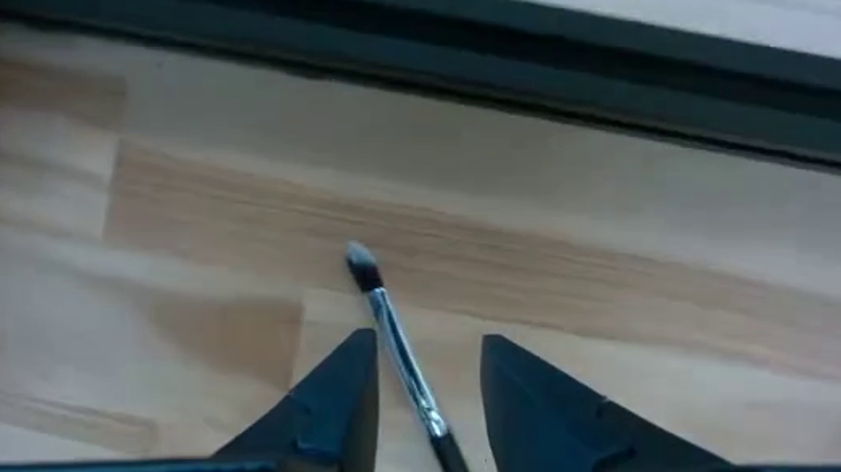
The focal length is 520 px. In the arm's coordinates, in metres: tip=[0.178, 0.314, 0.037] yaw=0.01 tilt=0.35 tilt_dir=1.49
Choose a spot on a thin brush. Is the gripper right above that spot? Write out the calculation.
Thin brush: pixel (418, 392)
Where the gripper would land: (426, 340)
Offset right in the image ≈ -0.002 m
Offset up in the image ≈ -0.013 m
Image right, in the arm's axes = (cos(yaw), sin(yaw)) = (cos(0.01), sin(0.01)) = (1.000, 0.010)
Image up, in the arm's axes = (-sin(yaw), cos(yaw)) = (-0.010, 1.000)
Move = offset right × image right + offset up × image up = -0.002 × (1.000, 0.010) + (-0.013) × (-0.010, 1.000) = (-0.002, -0.013) m
Target = tip + move = (0.178, 0.314) + (-0.002, -0.013) = (0.176, 0.301) m
Distance to move = √((-0.002)² + (-0.013)²) = 0.013 m
Lined up (within 0.02 m)? 0.013 < 0.02, so yes
